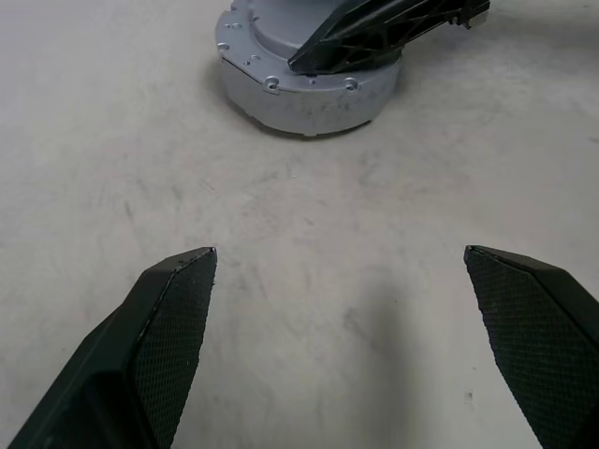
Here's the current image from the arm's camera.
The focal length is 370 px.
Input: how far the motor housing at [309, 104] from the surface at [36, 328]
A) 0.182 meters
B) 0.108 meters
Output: B
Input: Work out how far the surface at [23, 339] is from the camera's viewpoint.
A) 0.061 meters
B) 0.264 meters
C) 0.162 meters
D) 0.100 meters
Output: D
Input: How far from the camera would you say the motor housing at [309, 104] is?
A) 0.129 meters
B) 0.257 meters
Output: A
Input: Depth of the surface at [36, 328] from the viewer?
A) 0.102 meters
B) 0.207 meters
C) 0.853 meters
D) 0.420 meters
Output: A
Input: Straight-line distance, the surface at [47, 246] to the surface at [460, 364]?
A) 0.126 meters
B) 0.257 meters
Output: A
